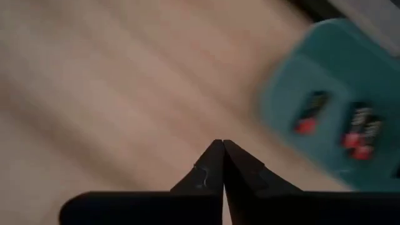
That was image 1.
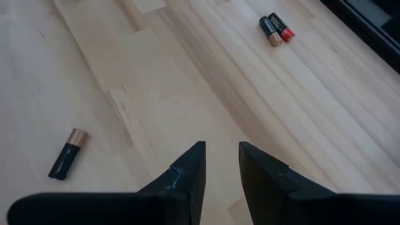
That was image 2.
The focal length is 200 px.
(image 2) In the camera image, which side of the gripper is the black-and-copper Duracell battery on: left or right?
left
